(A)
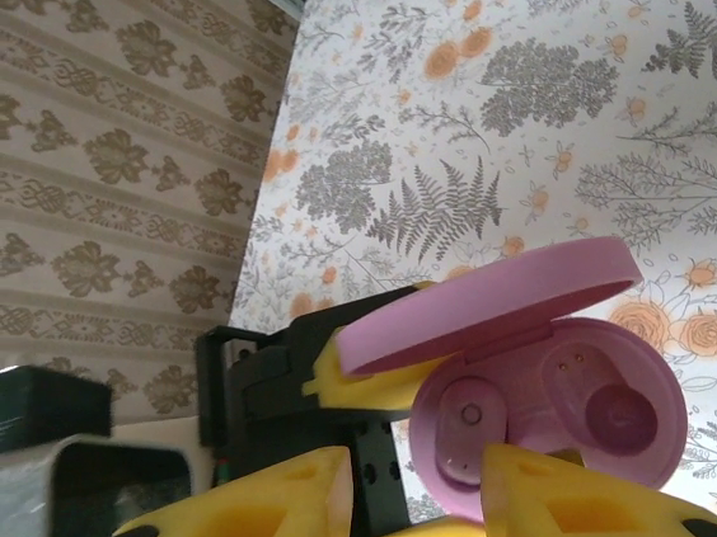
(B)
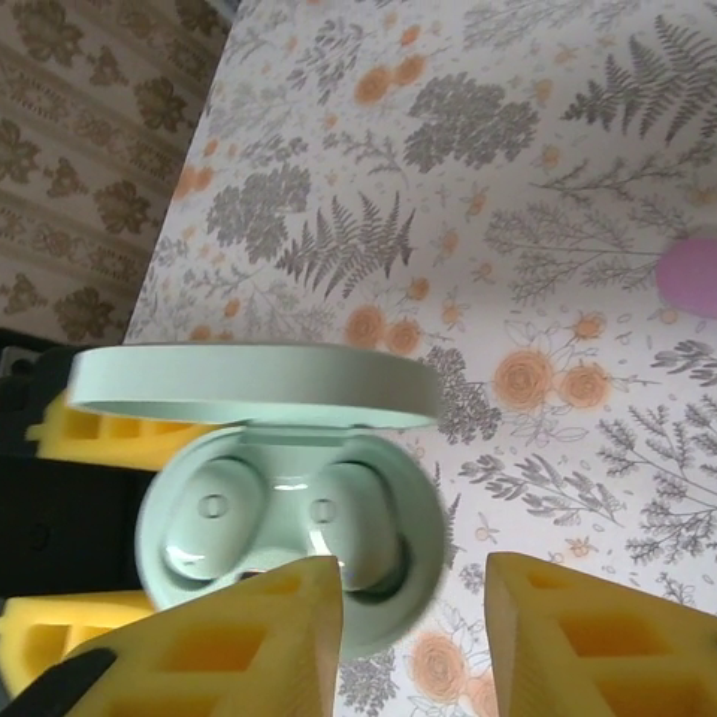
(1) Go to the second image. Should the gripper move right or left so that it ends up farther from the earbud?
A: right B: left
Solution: A
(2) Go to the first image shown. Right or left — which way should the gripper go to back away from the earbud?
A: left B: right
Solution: A
